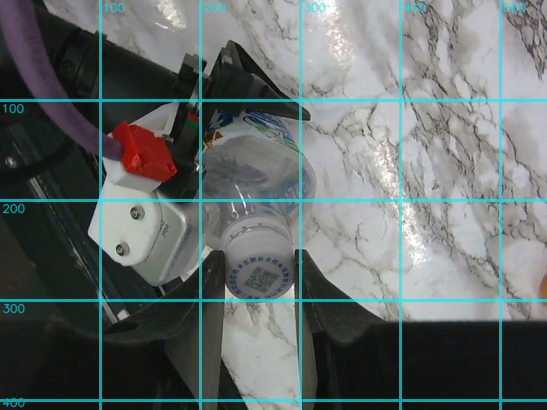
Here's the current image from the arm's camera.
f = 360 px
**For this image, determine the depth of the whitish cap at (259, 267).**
14.0 centimeters

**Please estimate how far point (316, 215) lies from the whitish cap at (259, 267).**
21.3 centimeters

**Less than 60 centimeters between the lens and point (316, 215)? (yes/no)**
yes

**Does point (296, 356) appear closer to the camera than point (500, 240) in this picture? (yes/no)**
no

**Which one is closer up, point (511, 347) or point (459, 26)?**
point (511, 347)

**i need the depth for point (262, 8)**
30.2 centimeters

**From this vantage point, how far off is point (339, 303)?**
8.7 centimeters

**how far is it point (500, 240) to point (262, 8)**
30.2 centimeters

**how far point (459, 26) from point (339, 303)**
29.4 centimeters

